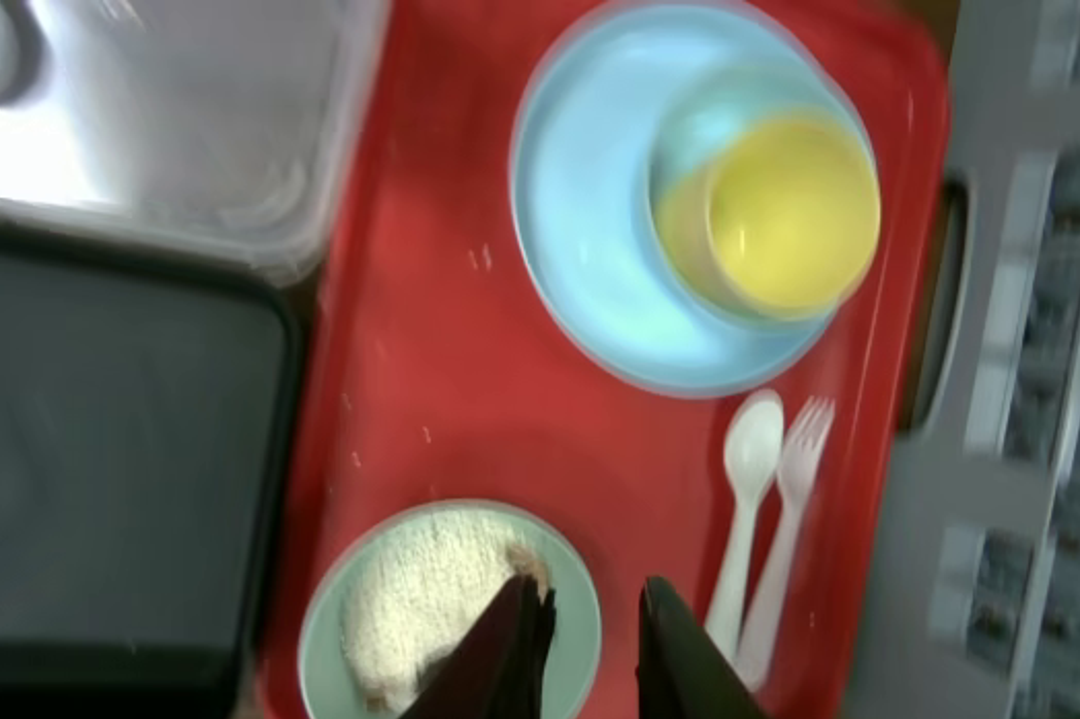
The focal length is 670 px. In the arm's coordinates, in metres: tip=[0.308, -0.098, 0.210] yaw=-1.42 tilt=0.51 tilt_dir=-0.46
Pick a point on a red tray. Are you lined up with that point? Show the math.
Red tray: pixel (462, 408)
Where the gripper would land: (445, 423)
Gap right in the image ≈ 0.007 m
Gap up in the image ≈ 0.006 m
Image right, in the arm's axes = (cos(yaw), sin(yaw)) = (cos(-1.42), sin(-1.42)) = (0.150, -0.989)
Image up, in the arm's axes = (-sin(yaw), cos(yaw)) = (0.989, 0.150)
Move = gap right × image right + gap up × image up = 0.007 × (0.150, -0.989) + 0.006 × (0.989, 0.150) = (0.007, -0.006) m
Target = tip + move = (0.308, -0.098) + (0.007, -0.006) = (0.315, -0.104) m
Length of the move = √(0.007² + (-0.006)²) = 0.009 m
Lined up (within 0.02 m)? 0.009 < 0.02, so yes
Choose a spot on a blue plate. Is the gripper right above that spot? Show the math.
Blue plate: pixel (637, 54)
Where the gripper would land: (445, 423)
Gap right in the image ≈ 0.088 m
Gap up in the image ≈ 0.176 m
Image right, in the arm's axes = (cos(yaw), sin(yaw)) = (cos(-1.42), sin(-1.42)) = (0.150, -0.989)
Image up, in the arm's axes = (-sin(yaw), cos(yaw)) = (0.989, 0.150)
Move = gap right × image right + gap up × image up = 0.088 × (0.150, -0.989) + 0.176 × (0.989, 0.150) = (0.187, -0.061) m
Target = tip + move = (0.308, -0.098) + (0.187, -0.061) = (0.495, -0.159) m
Length of the move = √(0.187² + (-0.061)²) = 0.197 m
Lined up (within 0.02 m)? 0.197 ≥ 0.02, so no
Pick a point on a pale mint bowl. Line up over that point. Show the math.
Pale mint bowl: pixel (567, 658)
Where the gripper would land: (445, 423)
Gap right in the image ≈ 0.052 m
Gap up in the image ≈ -0.106 m
Image right, in the arm's axes = (cos(yaw), sin(yaw)) = (cos(-1.42), sin(-1.42)) = (0.150, -0.989)
Image up, in the arm's axes = (-sin(yaw), cos(yaw)) = (0.989, 0.150)
Move = gap right × image right + gap up × image up = 0.052 × (0.150, -0.989) + (-0.106) × (0.989, 0.150) = (-0.097, -0.067) m
Target = tip + move = (0.308, -0.098) + (-0.097, -0.067) = (0.211, -0.165) m
Length of the move = √((-0.097)² + (-0.067)²) = 0.118 m
Lined up before moving (within 0.02 m)? 0.118 ≥ 0.02, so no
